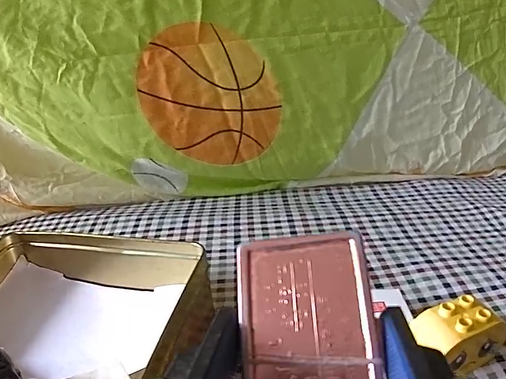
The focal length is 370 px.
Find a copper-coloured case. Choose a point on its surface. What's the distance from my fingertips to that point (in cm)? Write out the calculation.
Where the fingertips would meet: pixel (308, 319), depth ≈ 13.1 cm
Copper-coloured case: pixel (314, 354), depth ≈ 10.3 cm
Ahead = object depth − fingertip depth = 10.3 − 13.1 = -2.8 cm
Right of the fingertips ≈ 0.2 cm
Down from the fingertips ≈ 0.3 cm
Straight-line distance = √(ahead² + right² + down²) = √((-2.8)² + 0.2² + 0.3²) = 2.8 cm
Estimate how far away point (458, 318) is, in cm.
19.0
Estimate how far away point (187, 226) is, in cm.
37.3
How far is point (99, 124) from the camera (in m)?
0.343
